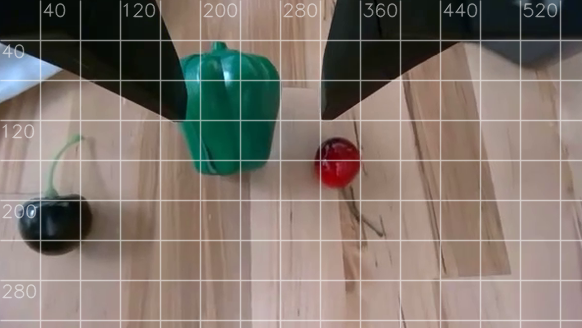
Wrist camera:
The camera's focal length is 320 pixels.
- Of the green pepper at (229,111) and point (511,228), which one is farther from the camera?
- Point (511,228)
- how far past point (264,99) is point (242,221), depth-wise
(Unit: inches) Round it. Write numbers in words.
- One inch
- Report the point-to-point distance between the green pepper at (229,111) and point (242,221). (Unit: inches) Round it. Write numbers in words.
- Two inches
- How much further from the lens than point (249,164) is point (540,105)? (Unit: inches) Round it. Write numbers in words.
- Two inches
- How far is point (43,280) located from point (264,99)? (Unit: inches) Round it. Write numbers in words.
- Five inches
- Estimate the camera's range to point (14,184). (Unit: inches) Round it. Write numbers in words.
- Six inches
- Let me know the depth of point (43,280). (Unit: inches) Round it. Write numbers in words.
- Five inches
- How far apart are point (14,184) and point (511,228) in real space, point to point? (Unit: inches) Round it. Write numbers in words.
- Ten inches
